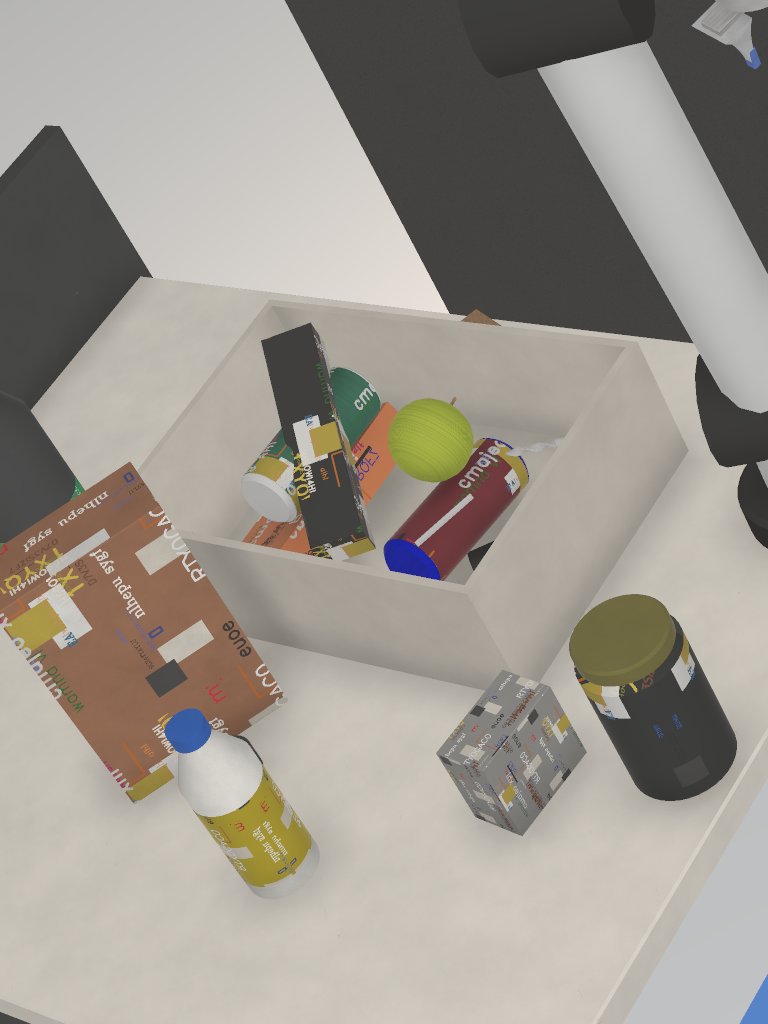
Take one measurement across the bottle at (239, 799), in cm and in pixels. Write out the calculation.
True size ≈ 5.8 cm
Edge pixels: (204, 824), (271, 777)
Apparent size = √((271 - 204)² + (824 - 777)²) = 82 px
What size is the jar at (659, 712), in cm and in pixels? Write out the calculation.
True size ≈ 15.1 cm
Edge pixels: (604, 602), (699, 793)
Apparent size = √((699 - 604)² + (793 - 602)²) = 213 px
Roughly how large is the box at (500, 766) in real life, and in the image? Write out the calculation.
True size ≈ 10.2 cm
Edge pixels: (469, 806), (556, 698)
Apparent size = √((556 - 469)² + (806 - 698)²) = 139 px
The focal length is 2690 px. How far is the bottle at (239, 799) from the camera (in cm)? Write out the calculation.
Distance = focal length · true size / apparent size = 2690 · 5.8 / 82 = 190.3 cm
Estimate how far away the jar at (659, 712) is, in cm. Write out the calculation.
Distance = focal length · true size / apparent size = 2690 · 15.1 / 213 = 190.7 cm
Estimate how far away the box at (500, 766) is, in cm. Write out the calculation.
Distance = focal length · true size / apparent size = 2690 · 10.2 / 139 = 197.4 cm
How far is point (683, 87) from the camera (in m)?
2.514
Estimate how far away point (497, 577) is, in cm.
194.7
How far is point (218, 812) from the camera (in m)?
1.895
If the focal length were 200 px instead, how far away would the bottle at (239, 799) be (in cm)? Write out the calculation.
Distance = focal length · true size / apparent size = 200 · 5.8 / 82 = 14.1 cm
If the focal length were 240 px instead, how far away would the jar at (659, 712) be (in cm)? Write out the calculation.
Distance = focal length · true size / apparent size = 240 · 15.1 / 213 = 17.0 cm
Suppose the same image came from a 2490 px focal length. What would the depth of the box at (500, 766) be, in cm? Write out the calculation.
Distance = focal length · true size / apparent size = 2490 · 10.2 / 139 = 182.7 cm
